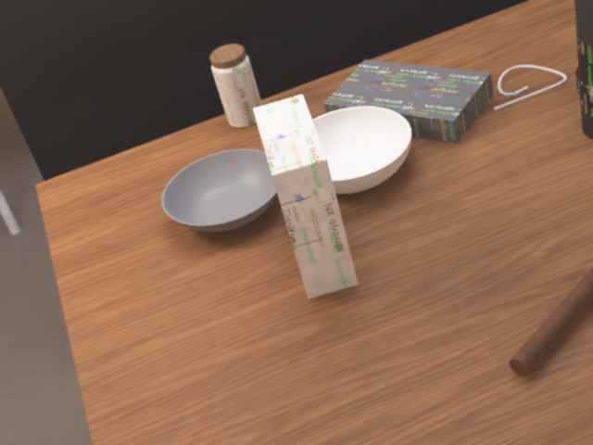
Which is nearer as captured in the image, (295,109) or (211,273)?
(295,109)

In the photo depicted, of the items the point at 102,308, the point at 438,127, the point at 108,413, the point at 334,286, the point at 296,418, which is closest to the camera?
the point at 296,418

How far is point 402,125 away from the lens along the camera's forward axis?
4.799ft

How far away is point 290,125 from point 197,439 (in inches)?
15.66

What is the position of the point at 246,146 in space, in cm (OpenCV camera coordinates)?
(-8.0, -12.2, 159.9)

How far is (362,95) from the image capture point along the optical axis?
61.51 inches

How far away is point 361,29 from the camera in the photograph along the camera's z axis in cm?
198.8

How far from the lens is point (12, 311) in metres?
2.52

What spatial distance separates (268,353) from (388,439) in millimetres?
211

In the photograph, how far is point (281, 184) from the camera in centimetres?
116.7

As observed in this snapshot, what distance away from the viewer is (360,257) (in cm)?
131.9

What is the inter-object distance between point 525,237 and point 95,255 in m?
0.62

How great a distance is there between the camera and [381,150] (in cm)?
149.1

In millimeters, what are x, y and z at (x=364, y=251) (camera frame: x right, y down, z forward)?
(91, 39, 1327)

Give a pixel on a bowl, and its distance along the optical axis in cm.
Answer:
(362, 146), 151.0 cm

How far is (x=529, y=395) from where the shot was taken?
1.07 m

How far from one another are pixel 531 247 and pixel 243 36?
0.86 metres

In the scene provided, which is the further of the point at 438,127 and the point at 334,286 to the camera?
the point at 438,127
